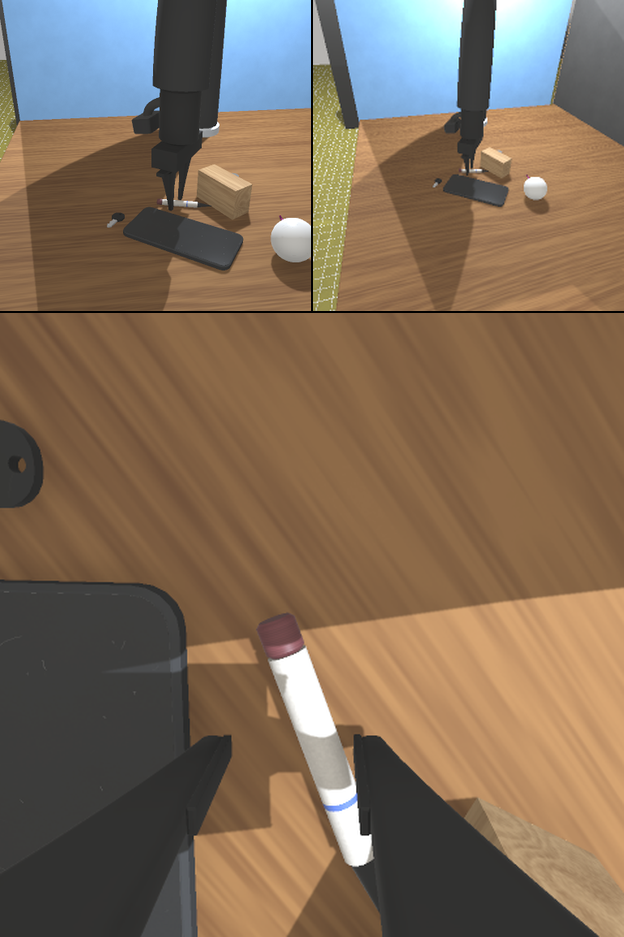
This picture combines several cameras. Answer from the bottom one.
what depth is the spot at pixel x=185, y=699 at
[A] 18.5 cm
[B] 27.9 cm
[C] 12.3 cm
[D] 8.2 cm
[C]
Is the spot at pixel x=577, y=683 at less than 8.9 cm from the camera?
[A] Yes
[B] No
[B]
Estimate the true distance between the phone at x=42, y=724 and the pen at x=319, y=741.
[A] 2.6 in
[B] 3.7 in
[A]
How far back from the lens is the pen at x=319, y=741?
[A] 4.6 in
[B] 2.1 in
[A]
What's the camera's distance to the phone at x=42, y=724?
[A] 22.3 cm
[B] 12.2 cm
[B]
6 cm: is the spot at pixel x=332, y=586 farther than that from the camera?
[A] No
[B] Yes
[B]
